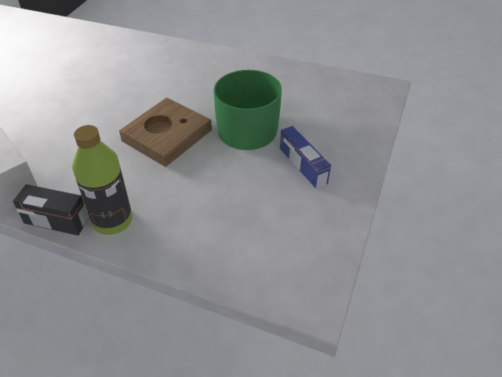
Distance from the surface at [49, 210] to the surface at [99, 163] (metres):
0.120 meters
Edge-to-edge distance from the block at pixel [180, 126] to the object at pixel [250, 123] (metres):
0.009 meters
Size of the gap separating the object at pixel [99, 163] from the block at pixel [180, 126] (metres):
0.097 meters
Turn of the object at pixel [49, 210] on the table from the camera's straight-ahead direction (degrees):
77°
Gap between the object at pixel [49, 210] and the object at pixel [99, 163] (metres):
0.004 meters
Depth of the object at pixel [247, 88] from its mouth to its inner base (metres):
0.081 meters
